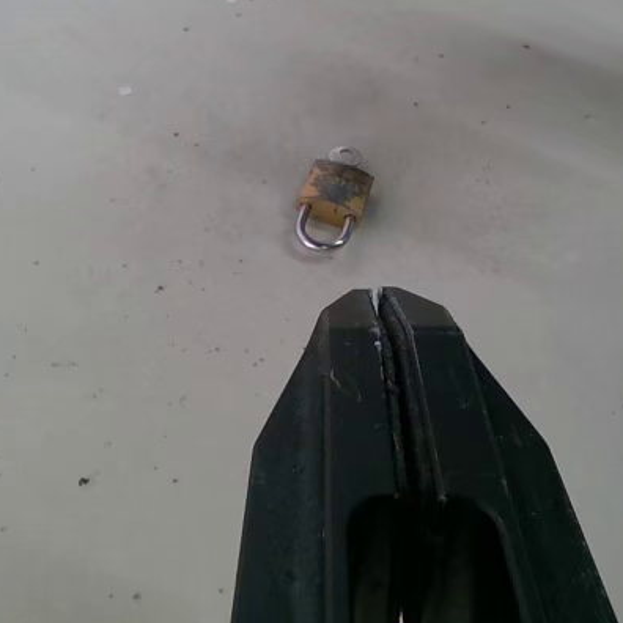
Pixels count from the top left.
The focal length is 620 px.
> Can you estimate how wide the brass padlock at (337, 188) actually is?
0.023 m.
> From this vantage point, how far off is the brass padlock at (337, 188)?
0.223 m.
